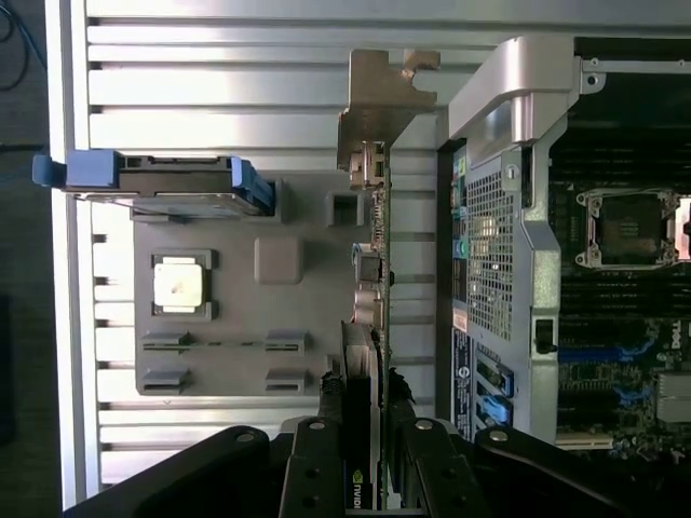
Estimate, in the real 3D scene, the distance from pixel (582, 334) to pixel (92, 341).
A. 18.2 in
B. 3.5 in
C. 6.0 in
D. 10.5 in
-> A.
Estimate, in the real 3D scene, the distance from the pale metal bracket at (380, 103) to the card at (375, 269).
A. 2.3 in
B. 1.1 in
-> A.
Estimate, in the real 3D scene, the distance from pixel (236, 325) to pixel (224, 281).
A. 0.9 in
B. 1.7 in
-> B.
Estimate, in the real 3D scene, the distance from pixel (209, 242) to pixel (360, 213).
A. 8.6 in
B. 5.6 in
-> B.
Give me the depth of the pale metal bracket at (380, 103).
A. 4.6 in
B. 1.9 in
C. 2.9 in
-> A.
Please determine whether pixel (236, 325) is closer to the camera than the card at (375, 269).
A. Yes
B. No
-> B.
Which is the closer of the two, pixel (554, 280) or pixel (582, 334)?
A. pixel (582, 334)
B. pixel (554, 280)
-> B.
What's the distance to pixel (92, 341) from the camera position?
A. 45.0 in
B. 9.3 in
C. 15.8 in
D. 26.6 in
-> C.
